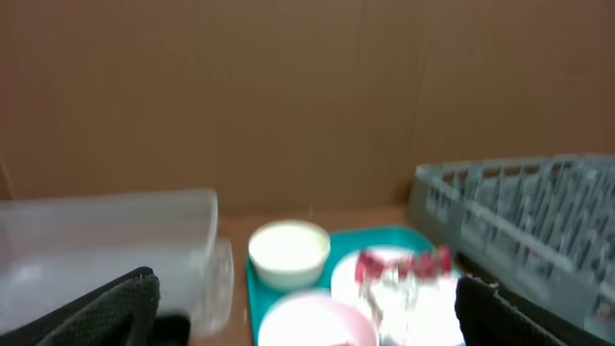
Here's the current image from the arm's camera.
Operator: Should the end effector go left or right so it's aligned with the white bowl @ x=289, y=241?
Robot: Left
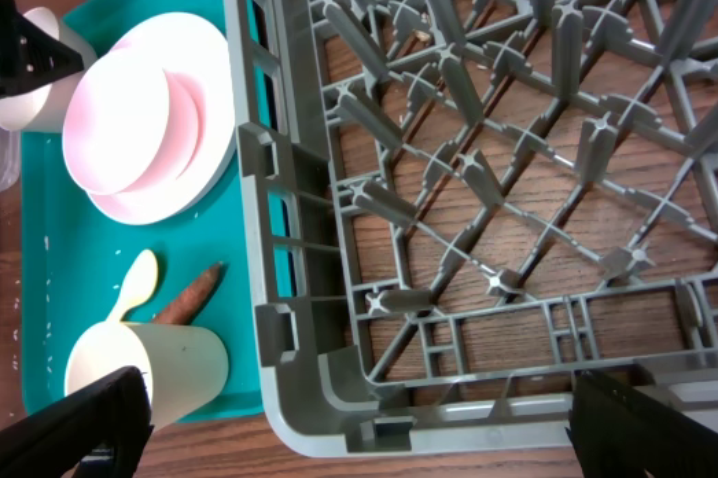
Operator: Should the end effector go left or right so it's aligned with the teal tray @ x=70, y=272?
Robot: Left
